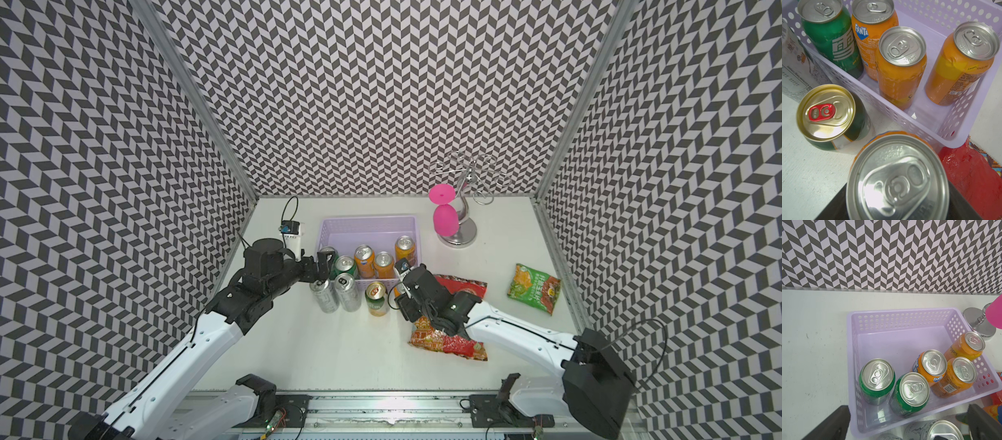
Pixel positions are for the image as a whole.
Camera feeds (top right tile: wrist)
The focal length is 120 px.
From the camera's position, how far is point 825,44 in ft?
0.552

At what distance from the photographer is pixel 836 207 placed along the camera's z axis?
6.5 centimetres

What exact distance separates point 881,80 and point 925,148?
11.1 cm

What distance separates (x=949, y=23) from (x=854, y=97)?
27.1 cm

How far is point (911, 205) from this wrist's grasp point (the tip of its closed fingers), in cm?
2.8

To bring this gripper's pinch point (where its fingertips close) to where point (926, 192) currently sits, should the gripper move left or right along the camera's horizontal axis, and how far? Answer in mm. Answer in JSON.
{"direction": "right", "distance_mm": 18}

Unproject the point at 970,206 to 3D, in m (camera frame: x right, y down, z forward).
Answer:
(0.041, 0.047, 0.064)

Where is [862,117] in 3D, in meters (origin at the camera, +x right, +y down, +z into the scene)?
(-0.031, 0.007, 0.128)

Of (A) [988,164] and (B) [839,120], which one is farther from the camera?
(A) [988,164]

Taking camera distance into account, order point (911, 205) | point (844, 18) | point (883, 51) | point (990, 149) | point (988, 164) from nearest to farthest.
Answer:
point (911, 205)
point (883, 51)
point (844, 18)
point (988, 164)
point (990, 149)

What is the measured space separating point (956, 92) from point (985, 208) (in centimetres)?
15.4

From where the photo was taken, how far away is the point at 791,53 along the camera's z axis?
0.118 meters

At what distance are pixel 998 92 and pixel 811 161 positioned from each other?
1.270 feet

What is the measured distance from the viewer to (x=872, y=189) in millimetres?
67

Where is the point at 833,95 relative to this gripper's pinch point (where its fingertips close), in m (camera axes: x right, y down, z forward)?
(-0.061, -0.067, 0.028)

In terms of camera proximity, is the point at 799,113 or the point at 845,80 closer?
the point at 799,113

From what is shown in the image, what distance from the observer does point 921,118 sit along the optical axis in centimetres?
23.4

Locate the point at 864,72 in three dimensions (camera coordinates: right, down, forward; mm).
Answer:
(-57, -73, 260)

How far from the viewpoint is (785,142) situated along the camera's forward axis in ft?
0.683

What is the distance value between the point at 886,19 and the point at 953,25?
187mm

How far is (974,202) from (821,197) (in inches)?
8.78

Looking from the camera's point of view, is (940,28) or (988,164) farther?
(940,28)

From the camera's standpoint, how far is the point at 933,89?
0.719 feet

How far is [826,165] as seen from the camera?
0.200 metres

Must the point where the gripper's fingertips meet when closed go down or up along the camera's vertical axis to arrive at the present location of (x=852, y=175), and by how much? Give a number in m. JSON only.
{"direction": "up", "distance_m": 0.019}

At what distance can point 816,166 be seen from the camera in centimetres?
19.8

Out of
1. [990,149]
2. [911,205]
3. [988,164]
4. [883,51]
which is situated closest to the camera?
[911,205]
